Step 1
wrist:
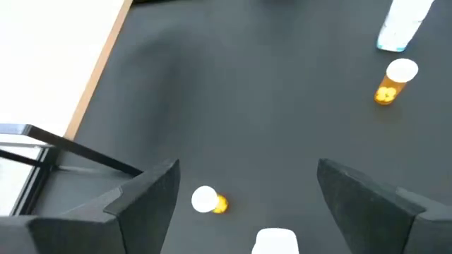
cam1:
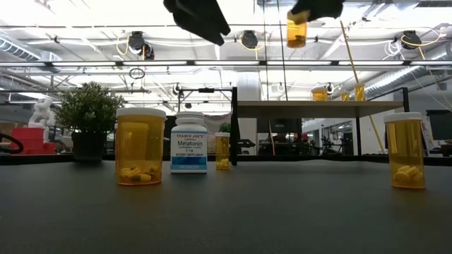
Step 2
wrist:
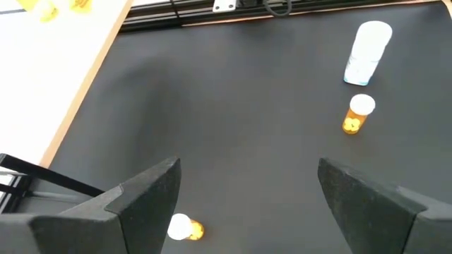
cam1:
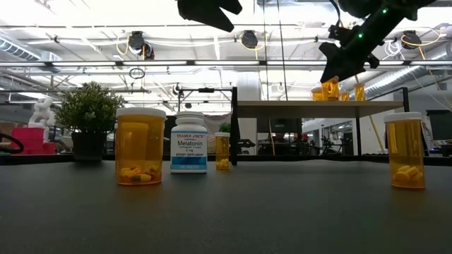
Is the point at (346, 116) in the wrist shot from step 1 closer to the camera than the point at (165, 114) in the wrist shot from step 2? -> yes
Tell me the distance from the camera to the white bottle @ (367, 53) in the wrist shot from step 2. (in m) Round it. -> 0.31m
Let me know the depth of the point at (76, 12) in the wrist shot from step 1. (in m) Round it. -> 0.31m
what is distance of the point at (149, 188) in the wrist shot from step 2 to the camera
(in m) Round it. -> 0.07m
